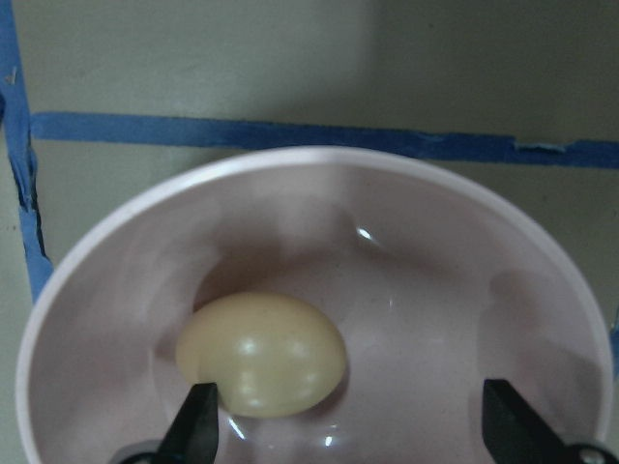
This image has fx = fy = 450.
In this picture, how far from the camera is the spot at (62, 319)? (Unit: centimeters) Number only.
10.9

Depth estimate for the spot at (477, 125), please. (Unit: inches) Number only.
6.0

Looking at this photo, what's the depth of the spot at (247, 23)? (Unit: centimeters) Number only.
13.9

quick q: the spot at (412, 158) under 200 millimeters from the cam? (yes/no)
Yes

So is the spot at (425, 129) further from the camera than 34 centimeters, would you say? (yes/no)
No

